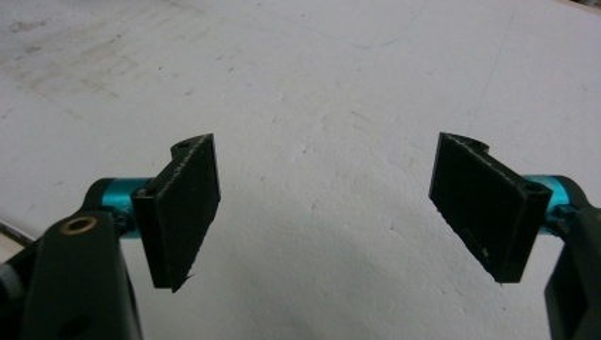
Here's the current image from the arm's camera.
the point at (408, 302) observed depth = 4.8 in
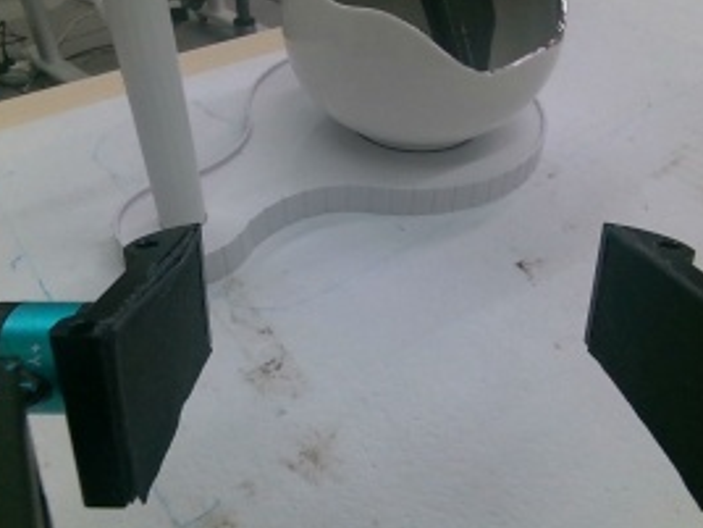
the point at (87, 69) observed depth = 65.8 in
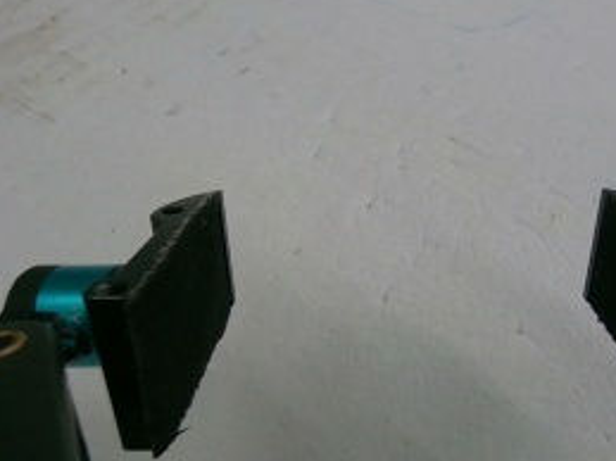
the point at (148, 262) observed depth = 3.2 in
